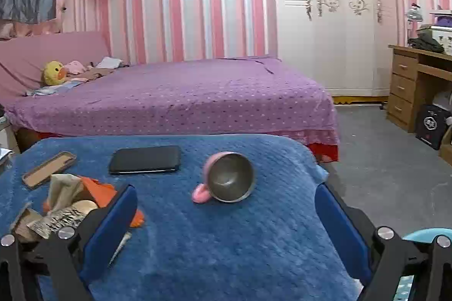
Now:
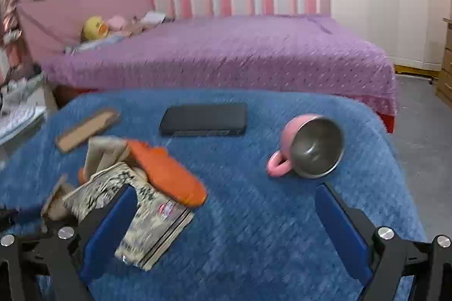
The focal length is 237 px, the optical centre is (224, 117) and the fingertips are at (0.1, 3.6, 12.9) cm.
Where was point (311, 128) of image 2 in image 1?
[227, 163]
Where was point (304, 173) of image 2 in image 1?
[221, 199]
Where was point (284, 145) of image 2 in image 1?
[205, 178]
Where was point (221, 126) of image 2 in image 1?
[157, 165]
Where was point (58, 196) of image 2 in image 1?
[29, 219]
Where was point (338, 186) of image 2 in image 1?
[251, 207]
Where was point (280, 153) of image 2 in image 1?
[203, 184]
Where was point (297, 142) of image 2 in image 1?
[216, 175]
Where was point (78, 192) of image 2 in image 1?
[40, 220]
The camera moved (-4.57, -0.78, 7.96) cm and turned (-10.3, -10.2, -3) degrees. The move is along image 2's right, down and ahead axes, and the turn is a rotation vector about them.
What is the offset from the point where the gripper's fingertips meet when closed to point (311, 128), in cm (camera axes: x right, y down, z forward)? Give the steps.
In image 1: (227, 163)
Lens distortion: too large to triangulate
Estimated depth ≈ 28.8 cm
Right of the camera ≈ 11.0 cm
Down from the camera ≈ 1.4 cm
Offset = (right, down, depth) − fingertips = (11.0, 1.4, 28.8) − (0.1, 3.6, 12.9) = (10.9, -2.2, 15.9) cm
Between the fingers? no
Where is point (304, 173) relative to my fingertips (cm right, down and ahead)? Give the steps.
In image 1: (221, 199)
Lens distortion: too large to triangulate
Estimated depth ≈ 27.9 cm
Right of the camera ≈ 10.0 cm
Down from the camera ≈ 7.0 cm
Offset = (right, down, depth) − fingertips = (10.0, 7.0, 27.9) − (0.1, 3.6, 12.9) = (9.9, 3.4, 15.0) cm
Between the fingers? no
